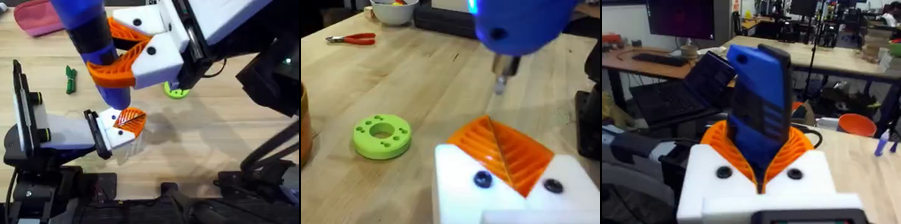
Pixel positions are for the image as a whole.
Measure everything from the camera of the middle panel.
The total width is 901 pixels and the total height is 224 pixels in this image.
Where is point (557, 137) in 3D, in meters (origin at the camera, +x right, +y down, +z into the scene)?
(0.173, 0.043, 0.464)

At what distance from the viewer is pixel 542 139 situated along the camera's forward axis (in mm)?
458

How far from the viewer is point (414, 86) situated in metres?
0.558

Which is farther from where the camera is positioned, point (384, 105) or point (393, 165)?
point (384, 105)

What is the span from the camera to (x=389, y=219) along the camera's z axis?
307 mm

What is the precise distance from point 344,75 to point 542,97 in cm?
41.6

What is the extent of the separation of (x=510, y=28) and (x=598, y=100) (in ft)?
1.414

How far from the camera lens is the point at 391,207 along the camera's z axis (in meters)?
0.320

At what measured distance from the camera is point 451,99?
528mm

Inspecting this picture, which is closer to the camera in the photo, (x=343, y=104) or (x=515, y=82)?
(x=343, y=104)

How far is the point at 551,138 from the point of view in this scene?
0.460 meters

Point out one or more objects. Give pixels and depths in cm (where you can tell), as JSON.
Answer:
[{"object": "white holder", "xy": [513, 198]}, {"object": "white bowl", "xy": [393, 7], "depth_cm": 78.1}, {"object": "bright-green disc", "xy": [382, 135], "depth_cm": 41.4}]

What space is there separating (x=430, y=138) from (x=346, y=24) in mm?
596

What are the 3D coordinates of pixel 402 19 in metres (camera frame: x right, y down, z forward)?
(-0.149, -0.284, 0.823)

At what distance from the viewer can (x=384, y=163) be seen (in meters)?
0.375

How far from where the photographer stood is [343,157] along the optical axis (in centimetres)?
37.4

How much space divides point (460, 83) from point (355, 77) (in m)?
0.224

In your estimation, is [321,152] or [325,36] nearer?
[321,152]
